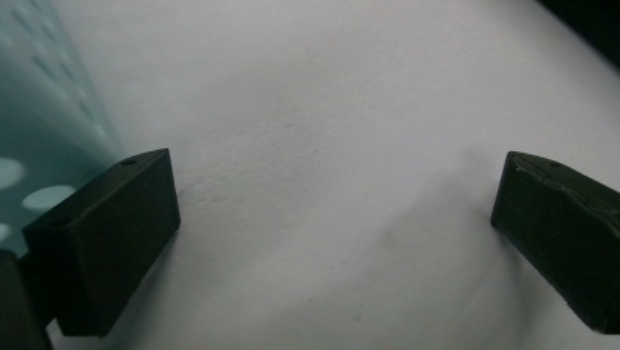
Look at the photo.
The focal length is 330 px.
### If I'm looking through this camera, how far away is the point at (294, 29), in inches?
The distance between the lens and the point at (294, 29) is 5.0 inches.

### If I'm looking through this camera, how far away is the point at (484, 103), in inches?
The distance between the lens and the point at (484, 103) is 4.6 inches.

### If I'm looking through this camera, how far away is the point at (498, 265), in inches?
The distance between the lens and the point at (498, 265) is 3.7 inches.

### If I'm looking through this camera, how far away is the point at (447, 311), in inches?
The distance between the lens and the point at (447, 311) is 3.5 inches.

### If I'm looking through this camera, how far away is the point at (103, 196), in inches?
The distance between the lens and the point at (103, 196) is 2.5 inches.

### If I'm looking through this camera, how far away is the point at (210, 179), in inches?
The distance between the lens and the point at (210, 179) is 4.1 inches.

